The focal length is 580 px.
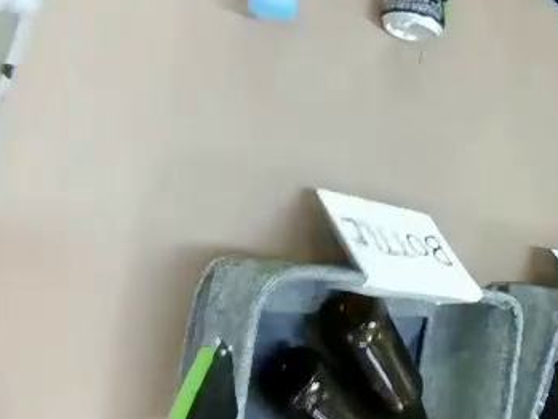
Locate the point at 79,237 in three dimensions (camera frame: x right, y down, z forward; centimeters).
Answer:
(-12.5, 1.7, 34.6)

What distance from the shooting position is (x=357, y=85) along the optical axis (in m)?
0.459

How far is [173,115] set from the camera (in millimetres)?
375

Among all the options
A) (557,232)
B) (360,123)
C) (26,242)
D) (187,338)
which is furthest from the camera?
(557,232)

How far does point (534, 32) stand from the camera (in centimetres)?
60.4

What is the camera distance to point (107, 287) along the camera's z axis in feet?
1.181

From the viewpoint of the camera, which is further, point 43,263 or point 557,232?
point 557,232

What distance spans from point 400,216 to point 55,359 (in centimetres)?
28.9

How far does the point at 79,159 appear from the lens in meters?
0.341

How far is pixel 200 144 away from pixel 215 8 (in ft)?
0.308

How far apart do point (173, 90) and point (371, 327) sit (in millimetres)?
220

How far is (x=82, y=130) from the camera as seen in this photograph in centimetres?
34.0

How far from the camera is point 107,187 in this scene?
0.354 metres

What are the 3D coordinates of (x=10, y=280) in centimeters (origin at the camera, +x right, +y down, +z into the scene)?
(-16.3, 4.1, 32.3)

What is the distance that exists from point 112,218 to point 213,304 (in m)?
0.084

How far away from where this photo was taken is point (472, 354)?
51.3cm

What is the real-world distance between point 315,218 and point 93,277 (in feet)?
0.586

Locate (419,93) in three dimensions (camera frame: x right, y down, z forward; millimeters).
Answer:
(124, -105, 502)

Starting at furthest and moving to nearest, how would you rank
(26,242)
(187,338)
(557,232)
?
(557,232)
(187,338)
(26,242)

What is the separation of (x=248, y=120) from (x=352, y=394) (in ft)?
0.723

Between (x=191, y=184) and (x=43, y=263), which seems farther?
(x=191, y=184)

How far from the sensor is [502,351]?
1.599ft

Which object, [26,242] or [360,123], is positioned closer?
[26,242]
